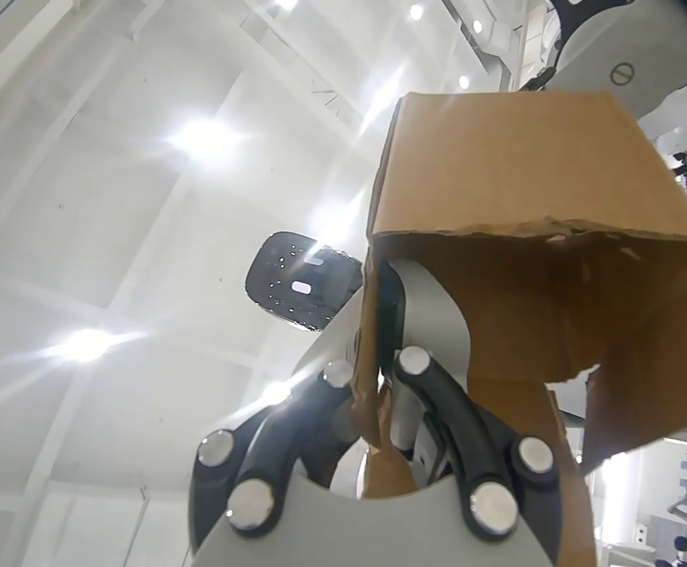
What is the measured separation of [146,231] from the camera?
3635 millimetres

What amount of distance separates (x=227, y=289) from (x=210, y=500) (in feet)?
13.65

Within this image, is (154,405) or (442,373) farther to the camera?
(154,405)

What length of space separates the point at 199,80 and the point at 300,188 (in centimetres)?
155.9

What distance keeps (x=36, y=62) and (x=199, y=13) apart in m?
1.63

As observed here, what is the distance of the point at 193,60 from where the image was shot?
3.51 metres

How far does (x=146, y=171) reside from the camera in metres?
3.53

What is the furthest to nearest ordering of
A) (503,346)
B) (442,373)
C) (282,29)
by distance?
(282,29), (503,346), (442,373)

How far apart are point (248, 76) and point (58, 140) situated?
6.638 ft

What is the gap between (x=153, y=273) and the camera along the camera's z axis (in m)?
3.74

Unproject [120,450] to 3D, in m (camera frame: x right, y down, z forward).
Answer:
(-2.670, 2.025, 4.024)

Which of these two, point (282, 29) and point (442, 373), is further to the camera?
point (282, 29)

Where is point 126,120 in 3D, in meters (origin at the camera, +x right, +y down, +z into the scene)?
(-2.183, -1.647, 3.390)

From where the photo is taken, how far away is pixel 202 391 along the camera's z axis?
4260mm

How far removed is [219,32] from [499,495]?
464.5 cm

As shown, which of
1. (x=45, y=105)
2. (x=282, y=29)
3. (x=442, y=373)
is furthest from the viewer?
(x=282, y=29)

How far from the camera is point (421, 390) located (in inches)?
3.20

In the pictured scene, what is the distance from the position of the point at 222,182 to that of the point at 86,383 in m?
2.75

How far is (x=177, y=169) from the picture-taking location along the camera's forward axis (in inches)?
142.92

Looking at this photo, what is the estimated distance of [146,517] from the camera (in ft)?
14.20

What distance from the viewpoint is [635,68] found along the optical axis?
0.386 feet

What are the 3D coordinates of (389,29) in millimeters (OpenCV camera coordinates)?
(647, -3401, 4293)

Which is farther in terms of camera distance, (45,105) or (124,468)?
(124,468)
